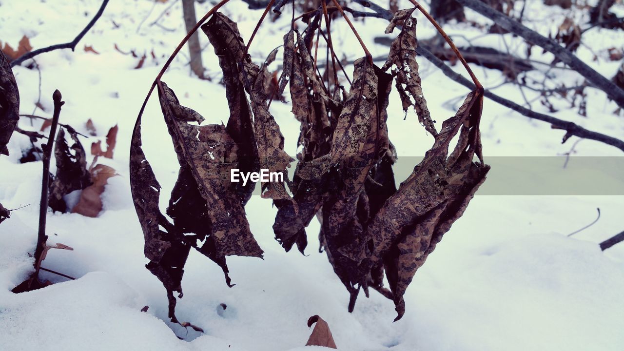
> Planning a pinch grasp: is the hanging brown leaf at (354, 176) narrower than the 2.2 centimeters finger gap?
no
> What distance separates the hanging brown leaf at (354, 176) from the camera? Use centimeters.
approx. 37.8 centimeters
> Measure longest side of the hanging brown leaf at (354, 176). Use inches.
approx. 7.6 inches
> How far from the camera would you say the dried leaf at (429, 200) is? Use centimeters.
approx. 36.1 centimeters
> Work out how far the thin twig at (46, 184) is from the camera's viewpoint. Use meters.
approx. 0.402 meters
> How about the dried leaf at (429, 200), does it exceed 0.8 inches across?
yes
